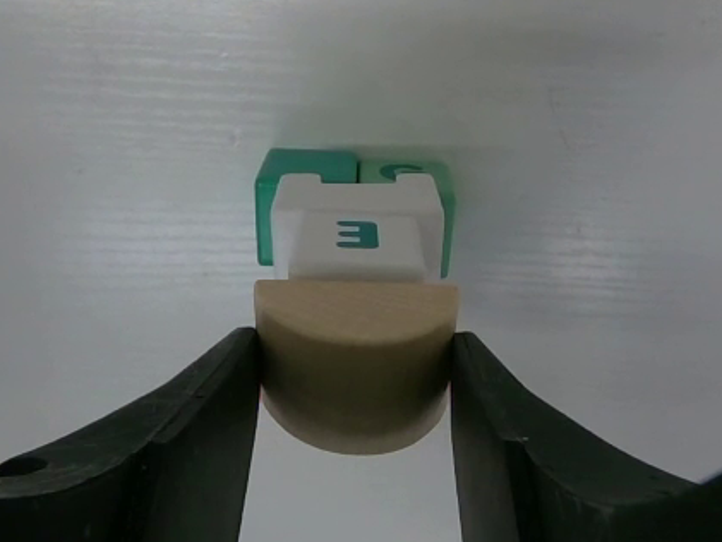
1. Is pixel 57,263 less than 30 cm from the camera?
yep
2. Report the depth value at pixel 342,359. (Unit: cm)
Around 13.2 cm.
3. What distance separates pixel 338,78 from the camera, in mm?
Estimated at 213 mm.
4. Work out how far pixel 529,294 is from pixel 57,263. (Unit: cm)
Around 17.2 cm.
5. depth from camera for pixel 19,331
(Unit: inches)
Its depth is about 10.1 in.
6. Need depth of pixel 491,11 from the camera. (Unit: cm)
Pixel 491,11 sits about 20.3 cm away.
